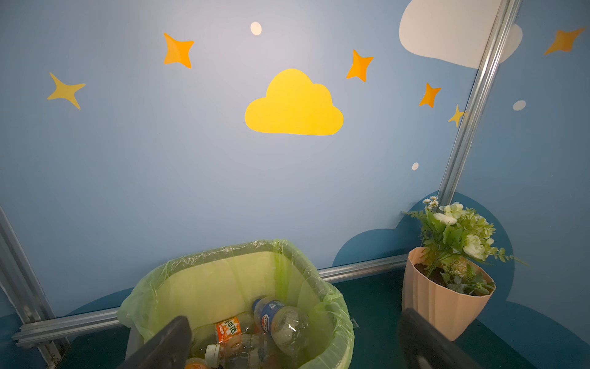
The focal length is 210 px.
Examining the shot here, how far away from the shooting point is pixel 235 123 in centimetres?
45.1

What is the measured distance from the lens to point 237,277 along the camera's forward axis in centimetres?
40.4

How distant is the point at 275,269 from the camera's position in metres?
0.42

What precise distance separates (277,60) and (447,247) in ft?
2.07

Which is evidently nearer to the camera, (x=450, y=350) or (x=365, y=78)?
(x=450, y=350)

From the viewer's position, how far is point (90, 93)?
1.182 ft

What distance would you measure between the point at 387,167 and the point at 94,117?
705 millimetres

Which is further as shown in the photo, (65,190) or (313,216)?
(313,216)

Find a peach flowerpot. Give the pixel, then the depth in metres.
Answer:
(440, 303), 0.514 metres

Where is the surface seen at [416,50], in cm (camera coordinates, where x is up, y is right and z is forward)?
(35.7, 31.5, 51.6)

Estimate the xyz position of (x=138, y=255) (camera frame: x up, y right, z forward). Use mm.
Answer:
(-115, -364, 497)

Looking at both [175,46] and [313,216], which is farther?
[313,216]

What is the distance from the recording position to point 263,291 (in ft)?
1.43

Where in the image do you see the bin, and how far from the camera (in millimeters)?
(223, 255), 382 millimeters

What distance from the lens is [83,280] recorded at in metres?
0.48

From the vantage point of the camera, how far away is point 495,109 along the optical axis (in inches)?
23.80

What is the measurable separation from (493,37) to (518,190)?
15.74 inches

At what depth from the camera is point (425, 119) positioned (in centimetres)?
60.8

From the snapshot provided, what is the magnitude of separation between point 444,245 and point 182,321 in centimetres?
69.7
